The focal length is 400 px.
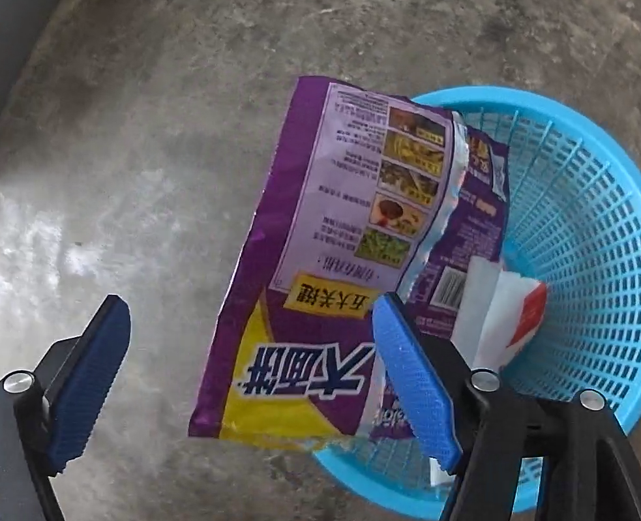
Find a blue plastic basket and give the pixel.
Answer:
(600, 221)

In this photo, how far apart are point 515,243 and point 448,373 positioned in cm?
32.1

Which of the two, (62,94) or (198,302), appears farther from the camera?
(62,94)

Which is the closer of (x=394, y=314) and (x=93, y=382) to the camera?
(x=93, y=382)

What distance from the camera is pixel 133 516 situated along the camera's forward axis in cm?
47.8

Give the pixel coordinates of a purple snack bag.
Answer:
(346, 267)

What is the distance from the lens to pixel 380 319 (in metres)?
0.115

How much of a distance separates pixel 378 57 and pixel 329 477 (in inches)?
20.31

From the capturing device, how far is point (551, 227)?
0.293 metres

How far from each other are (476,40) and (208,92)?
38.5 cm

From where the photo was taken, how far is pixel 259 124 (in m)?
0.495

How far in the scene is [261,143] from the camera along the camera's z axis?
0.491 meters

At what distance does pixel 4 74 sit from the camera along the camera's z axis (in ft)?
2.135

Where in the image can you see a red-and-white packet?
(530, 306)

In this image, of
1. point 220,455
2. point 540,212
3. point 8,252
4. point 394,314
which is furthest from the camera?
point 8,252

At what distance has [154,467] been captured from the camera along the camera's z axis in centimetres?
47.9

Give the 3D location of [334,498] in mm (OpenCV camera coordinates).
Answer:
(27, 283, 415)

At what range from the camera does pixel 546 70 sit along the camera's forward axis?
0.403 meters

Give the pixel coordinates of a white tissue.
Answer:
(488,313)

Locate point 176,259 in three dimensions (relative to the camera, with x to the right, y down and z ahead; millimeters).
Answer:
(-188, 1, 502)

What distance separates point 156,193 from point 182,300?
0.159m
